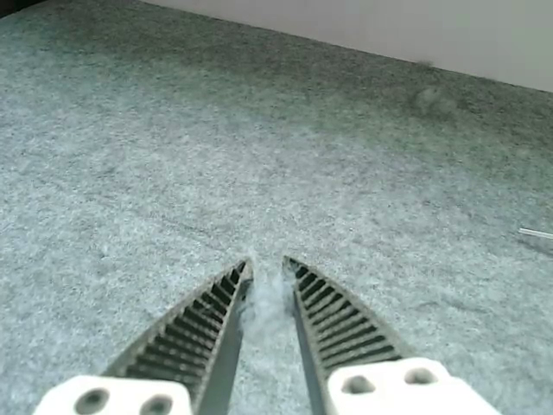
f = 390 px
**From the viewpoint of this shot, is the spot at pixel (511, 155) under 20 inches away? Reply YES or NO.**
YES

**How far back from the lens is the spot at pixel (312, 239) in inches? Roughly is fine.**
10 inches

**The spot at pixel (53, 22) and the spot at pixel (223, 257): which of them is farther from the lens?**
the spot at pixel (53, 22)

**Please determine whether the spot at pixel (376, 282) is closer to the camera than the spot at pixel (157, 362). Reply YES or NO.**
NO

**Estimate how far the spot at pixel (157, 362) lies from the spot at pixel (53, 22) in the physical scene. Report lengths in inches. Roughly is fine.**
19 inches

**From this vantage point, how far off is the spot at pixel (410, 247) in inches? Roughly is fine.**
10 inches

